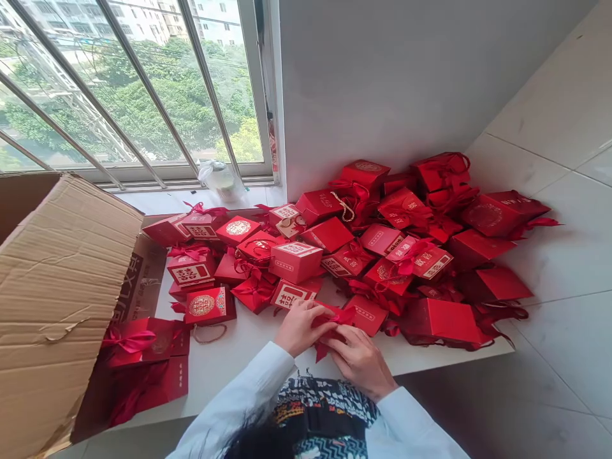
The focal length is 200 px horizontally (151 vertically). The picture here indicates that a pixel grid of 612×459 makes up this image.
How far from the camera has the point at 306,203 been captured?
52.2 cm

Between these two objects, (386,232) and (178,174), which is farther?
(178,174)

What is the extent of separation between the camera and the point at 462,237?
47.8cm

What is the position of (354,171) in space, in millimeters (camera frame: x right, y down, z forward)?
(118, -186, 488)

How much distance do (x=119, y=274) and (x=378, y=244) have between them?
57.8 centimetres

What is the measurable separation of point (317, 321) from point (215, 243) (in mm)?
437

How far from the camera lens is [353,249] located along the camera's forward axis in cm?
51.9

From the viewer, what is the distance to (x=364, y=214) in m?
0.556

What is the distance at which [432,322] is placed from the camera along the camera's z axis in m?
0.407

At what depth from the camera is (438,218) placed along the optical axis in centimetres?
50.5

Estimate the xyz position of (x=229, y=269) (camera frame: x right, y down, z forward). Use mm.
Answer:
(-215, 149, 562)

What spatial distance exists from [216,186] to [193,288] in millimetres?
391

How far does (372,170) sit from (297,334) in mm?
477

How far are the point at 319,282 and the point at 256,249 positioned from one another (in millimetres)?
199

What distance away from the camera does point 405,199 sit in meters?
0.472

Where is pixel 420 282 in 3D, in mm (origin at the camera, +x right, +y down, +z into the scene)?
(323, 199, 573)

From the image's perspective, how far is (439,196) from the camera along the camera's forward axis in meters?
0.501

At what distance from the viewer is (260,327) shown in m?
0.568

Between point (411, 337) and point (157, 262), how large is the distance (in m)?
0.773
